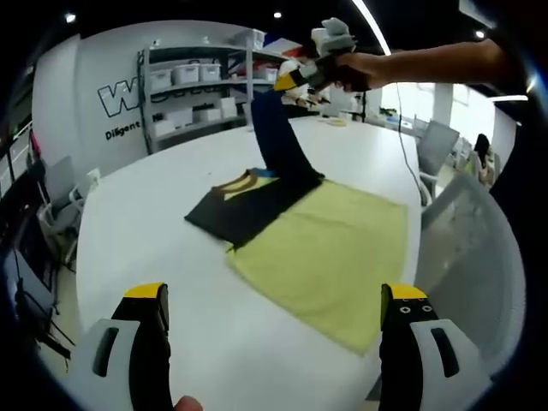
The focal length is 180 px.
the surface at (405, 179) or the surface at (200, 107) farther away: surface at (200, 107)
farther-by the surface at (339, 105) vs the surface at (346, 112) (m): 2.43
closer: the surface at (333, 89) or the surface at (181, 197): surface at (181, 197)
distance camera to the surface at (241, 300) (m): 0.21
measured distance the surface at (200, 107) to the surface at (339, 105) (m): 3.66
